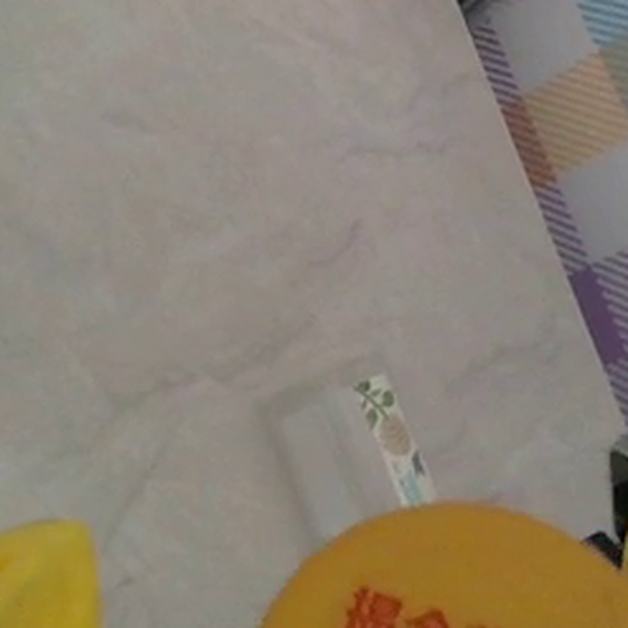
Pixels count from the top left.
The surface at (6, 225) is 0.0 cm above the table.
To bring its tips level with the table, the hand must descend 33.1 cm.
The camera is 40.1 cm above the table.
